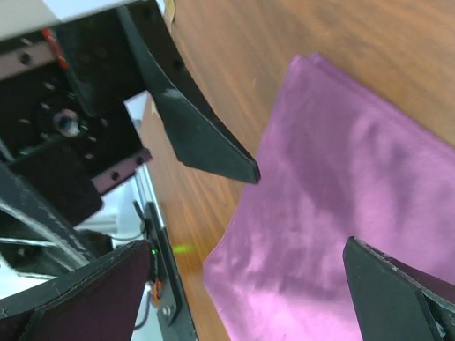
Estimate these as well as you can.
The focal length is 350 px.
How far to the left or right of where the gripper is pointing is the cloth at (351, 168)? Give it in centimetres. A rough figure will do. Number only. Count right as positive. +6
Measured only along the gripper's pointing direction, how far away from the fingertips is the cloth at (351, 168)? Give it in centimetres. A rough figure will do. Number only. 7
